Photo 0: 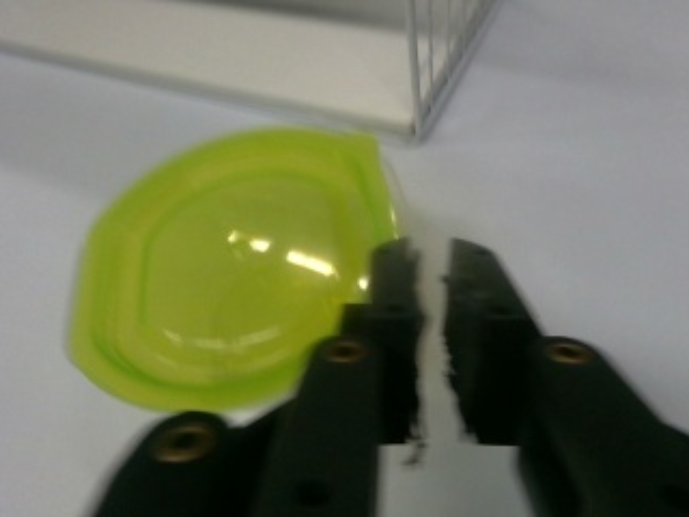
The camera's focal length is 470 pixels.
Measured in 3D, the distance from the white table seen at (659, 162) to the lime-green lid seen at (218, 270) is 20.2 centimeters.
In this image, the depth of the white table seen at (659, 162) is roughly 20.7 centimeters.
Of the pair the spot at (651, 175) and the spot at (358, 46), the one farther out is the spot at (358, 46).
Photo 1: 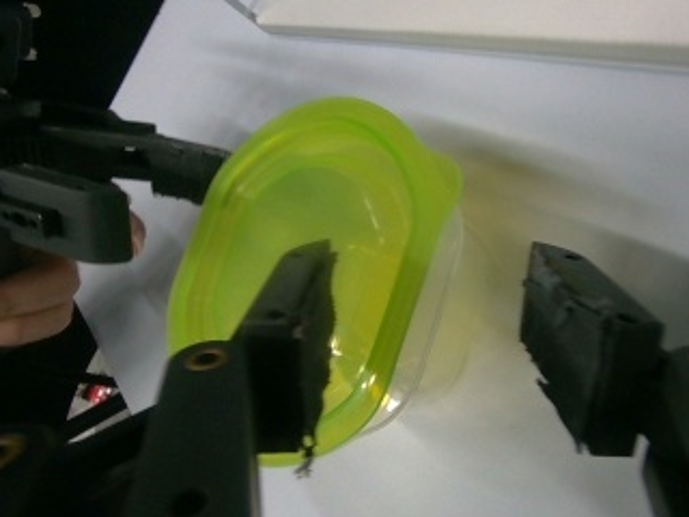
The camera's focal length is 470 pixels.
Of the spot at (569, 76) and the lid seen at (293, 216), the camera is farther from the spot at (569, 76).
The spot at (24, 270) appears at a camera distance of 21.0 centimeters.
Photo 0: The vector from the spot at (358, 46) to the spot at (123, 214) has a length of 17.8 centimeters.
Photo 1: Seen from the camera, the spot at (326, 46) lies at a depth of 26.1 centimeters.
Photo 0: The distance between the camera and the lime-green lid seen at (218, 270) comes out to 15.2 centimeters.
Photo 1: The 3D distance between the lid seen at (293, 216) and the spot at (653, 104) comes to 11.5 centimeters.
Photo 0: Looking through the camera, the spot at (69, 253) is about 24.9 centimeters away.
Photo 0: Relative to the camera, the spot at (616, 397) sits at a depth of 6.1 centimeters.
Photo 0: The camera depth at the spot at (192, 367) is 13.3 centimeters.
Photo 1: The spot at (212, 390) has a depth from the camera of 6.0 centimeters.
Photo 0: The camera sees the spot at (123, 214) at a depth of 16.7 centimeters.
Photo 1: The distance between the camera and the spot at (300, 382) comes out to 7.1 centimeters.
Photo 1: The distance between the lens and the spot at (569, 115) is 15.3 centimeters.
